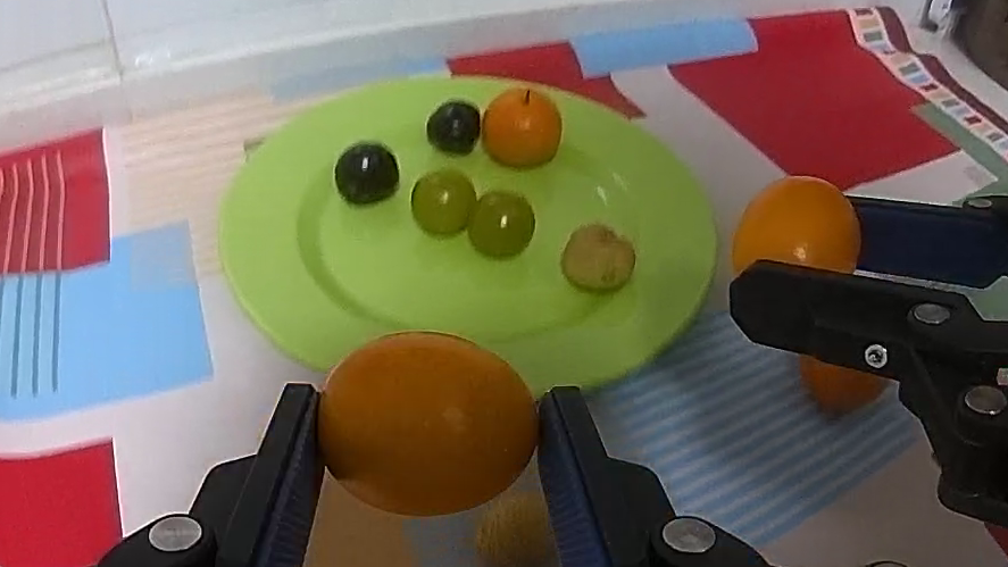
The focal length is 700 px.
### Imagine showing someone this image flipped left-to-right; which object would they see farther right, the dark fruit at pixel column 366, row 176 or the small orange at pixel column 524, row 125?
The dark fruit

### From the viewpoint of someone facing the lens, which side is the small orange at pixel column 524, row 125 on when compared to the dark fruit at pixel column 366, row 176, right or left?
Left

